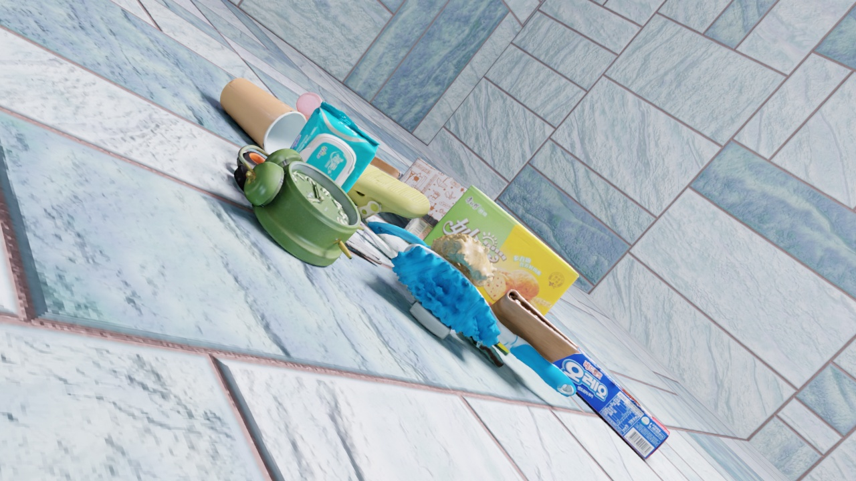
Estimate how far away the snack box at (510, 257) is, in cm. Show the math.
Edge pixels: (447, 212), (553, 305)
Actual size parallel to the image plane ≈ 21.2 cm
Size in pixels = √((553 − 447)² + (305 − 212)²) = 141 px
Focal length ≈ 610 px
Depth = focal length × actual size ÷ size in pixels = 610 × 21.2 ÷ 141 = 91.7 cm
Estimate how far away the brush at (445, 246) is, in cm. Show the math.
Edge pixels: (368, 221), (487, 283)
Actual size parallel to the image plane ≈ 18.6 cm
Size in pixels = √((487 − 368)² + (283 − 221)²) = 134 px
Depth = focal length × actual size ÷ size in pixels = 610 × 18.6 ÷ 134 = 84.7 cm
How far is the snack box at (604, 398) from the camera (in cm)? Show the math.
Edge pixels: (565, 357), (658, 448)
Actual size parallel to the image plane ≈ 21.4 cm
Size in pixels = √((658 − 565)² + (448 − 357)²) = 130 px
Depth = focal length × actual size ÷ size in pixels = 610 × 21.4 ÷ 130 = 100.4 cm
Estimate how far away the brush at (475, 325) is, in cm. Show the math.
Edge pixels: (410, 245), (565, 396)
Actual size parallel to the image plane ≈ 27.2 cm
Size in pixels = √((565 − 410)² + (396 − 245)²) = 216 px
Depth = focal length × actual size ÷ size in pixels = 610 × 27.2 ÷ 216 = 76.8 cm
